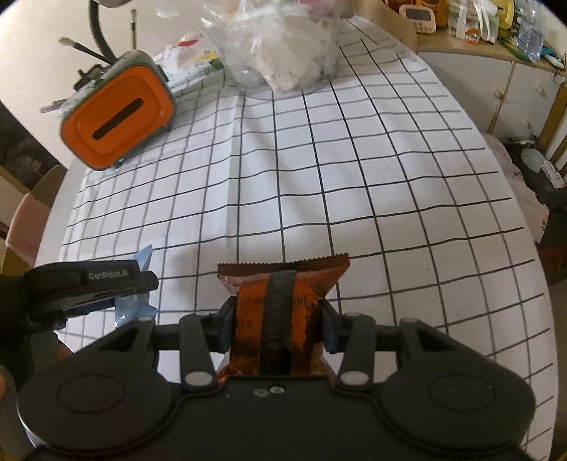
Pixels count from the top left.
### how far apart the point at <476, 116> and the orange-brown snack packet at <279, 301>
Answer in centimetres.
It comes to 71 cm.

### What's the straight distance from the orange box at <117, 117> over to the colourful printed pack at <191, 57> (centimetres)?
Somewhere around 28 cm.

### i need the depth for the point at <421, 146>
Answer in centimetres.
About 27 cm from the camera.

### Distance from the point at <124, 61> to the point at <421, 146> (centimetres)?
About 45 cm apart.

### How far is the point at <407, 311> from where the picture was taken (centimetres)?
Looks like 20 cm.

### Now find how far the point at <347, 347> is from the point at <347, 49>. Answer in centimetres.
Roughly 53 cm in a straight line.

